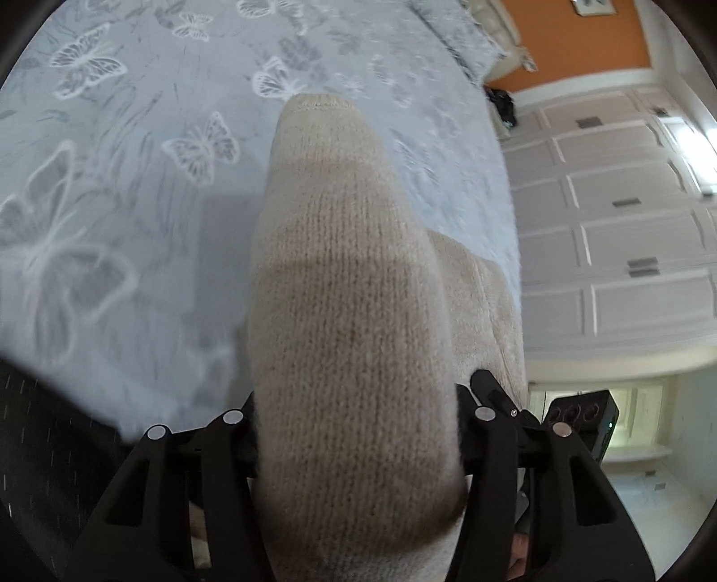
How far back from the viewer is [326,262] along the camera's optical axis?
0.083m

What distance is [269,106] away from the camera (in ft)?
0.745

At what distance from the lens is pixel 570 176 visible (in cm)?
135.3

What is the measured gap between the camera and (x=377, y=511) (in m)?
0.053

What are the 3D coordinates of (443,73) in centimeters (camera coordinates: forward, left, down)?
(73.5, -31.8, -80.0)

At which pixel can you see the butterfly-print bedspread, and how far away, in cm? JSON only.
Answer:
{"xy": [134, 178], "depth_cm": 13.9}

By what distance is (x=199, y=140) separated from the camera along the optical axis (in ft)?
0.577

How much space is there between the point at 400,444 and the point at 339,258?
0.184 feet

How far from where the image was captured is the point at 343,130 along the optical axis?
0.118 metres

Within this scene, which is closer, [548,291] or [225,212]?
[225,212]

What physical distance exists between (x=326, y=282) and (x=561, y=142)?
2.346 m

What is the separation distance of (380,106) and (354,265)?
1.418 ft

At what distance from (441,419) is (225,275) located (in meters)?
0.190

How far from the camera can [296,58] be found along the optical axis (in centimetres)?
26.5

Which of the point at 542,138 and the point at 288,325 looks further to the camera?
the point at 542,138

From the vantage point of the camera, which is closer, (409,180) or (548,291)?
(409,180)

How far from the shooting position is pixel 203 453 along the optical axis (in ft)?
0.195

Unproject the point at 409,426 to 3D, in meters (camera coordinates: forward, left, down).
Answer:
(0.064, -0.014, 0.035)
